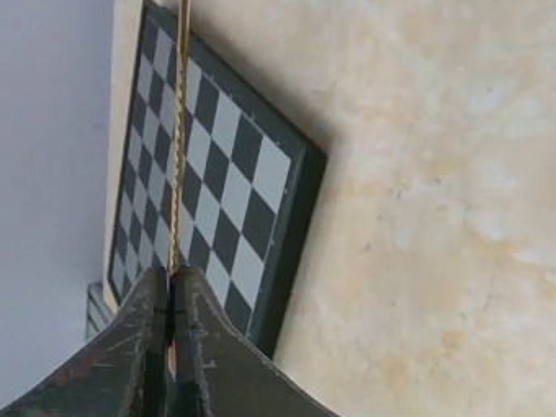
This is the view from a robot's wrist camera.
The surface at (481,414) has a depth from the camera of 314 millimetres.
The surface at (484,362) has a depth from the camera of 311 millimetres.
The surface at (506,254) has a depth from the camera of 297 millimetres.
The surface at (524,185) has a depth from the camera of 288 millimetres.
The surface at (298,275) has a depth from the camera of 446 millimetres.
